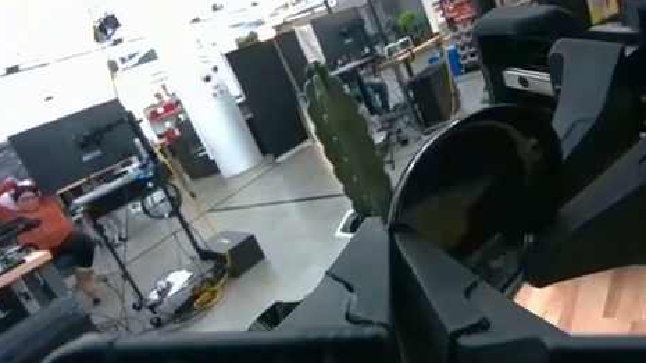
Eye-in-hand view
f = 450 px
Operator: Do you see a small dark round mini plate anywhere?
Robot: yes
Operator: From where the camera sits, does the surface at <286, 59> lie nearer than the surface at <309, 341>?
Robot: no
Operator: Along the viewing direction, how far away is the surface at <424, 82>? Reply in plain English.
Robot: Around 4.54 m.
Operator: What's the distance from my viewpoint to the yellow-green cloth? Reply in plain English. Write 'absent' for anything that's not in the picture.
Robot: absent
